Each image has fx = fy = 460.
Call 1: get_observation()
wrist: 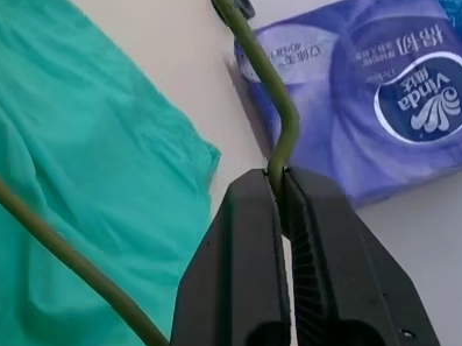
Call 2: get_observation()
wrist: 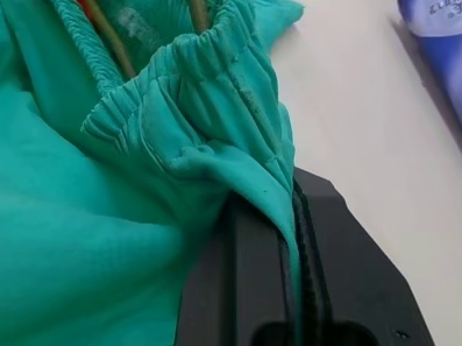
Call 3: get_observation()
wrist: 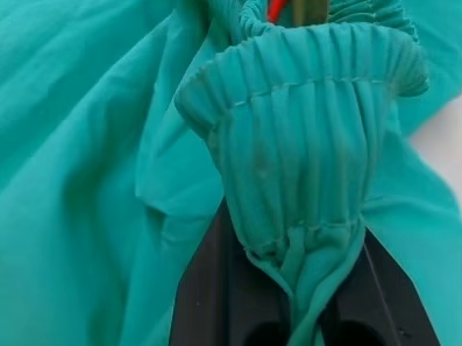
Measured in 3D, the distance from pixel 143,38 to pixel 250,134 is 9.3 cm.
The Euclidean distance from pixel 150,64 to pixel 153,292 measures 6.6 cm.
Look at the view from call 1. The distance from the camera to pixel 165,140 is 35.0 cm.
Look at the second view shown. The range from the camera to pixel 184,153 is 7.9 cm.
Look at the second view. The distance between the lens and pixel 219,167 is 7.4 cm.
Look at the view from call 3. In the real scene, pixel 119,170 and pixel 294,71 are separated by 7.9 cm, point to point.
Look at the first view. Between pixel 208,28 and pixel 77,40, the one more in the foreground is pixel 77,40.
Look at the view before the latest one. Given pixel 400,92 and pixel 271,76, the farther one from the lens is pixel 400,92.
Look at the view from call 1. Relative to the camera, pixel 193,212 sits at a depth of 33.9 cm.
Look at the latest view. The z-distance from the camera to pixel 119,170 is 12.9 cm.
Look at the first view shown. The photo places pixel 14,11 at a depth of 26.6 cm.
